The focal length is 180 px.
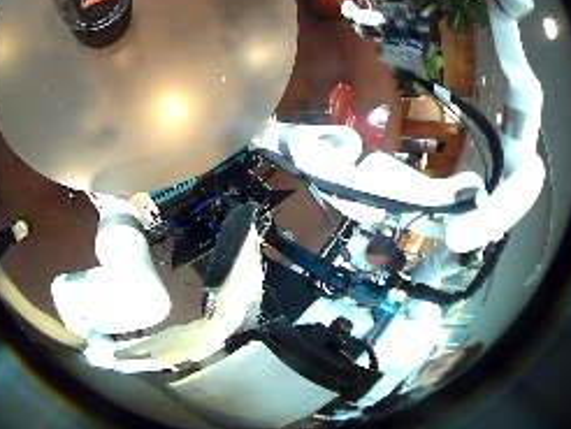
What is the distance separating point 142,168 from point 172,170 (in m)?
0.064

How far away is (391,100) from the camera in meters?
3.930

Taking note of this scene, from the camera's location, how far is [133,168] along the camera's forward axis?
0.267m

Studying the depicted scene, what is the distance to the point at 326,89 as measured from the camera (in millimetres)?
1664

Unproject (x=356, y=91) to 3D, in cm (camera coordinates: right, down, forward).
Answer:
(121.2, -178.0, 221.8)

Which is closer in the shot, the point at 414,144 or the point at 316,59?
the point at 316,59

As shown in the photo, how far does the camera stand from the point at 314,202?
96.62 inches

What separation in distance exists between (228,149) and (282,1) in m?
0.494

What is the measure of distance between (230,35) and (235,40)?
0.055 feet

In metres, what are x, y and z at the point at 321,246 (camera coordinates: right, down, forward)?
(0.616, 0.591, 3.303)

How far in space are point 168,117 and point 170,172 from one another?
119mm

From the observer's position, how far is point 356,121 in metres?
1.405

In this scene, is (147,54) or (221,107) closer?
(147,54)

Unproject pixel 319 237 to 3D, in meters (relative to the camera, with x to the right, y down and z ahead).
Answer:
(0.534, 0.393, 3.052)

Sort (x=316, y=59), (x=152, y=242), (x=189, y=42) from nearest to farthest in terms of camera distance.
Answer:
(x=189, y=42) → (x=152, y=242) → (x=316, y=59)

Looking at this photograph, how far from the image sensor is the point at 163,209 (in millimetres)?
431

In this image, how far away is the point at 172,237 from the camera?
0.500 meters

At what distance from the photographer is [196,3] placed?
141 millimetres

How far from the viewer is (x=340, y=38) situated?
146.2 cm

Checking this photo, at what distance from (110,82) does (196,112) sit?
18.7 centimetres

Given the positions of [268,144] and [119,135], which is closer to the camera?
[119,135]

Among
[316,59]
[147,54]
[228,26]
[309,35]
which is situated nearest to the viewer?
[147,54]

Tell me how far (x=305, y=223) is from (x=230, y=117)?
7.258 feet
